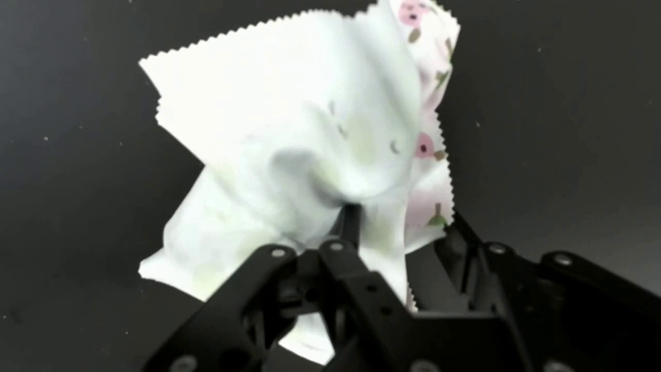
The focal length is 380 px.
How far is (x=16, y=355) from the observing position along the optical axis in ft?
0.651

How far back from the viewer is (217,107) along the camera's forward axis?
0.144m

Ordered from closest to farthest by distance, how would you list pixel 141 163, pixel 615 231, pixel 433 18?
pixel 433 18
pixel 141 163
pixel 615 231

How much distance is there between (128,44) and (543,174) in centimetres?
17.8

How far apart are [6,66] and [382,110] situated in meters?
0.140

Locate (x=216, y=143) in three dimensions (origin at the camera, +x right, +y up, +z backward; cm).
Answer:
(-4.5, 1.7, -14.8)

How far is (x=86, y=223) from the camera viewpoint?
16.8cm

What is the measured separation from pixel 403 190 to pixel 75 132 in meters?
0.133

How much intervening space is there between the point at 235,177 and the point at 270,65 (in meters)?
0.045

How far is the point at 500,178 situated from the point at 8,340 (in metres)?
0.255

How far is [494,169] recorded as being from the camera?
0.167m

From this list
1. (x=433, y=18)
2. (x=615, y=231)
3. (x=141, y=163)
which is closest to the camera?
(x=433, y=18)

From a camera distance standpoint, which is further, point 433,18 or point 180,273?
point 180,273

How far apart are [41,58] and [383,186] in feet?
0.446

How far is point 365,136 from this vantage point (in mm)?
144

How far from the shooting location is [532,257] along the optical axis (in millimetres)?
188

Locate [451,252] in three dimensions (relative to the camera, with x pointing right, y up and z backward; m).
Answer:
(0.049, -0.027, -0.158)

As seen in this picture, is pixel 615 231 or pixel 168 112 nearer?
pixel 168 112

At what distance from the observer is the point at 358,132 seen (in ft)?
0.471

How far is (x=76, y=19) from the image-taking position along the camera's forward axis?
0.441ft

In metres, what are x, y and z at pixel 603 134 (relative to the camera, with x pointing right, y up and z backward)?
(0.116, 0.023, -0.163)

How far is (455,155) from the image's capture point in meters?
0.163

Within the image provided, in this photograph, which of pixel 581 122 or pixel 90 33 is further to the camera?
pixel 581 122
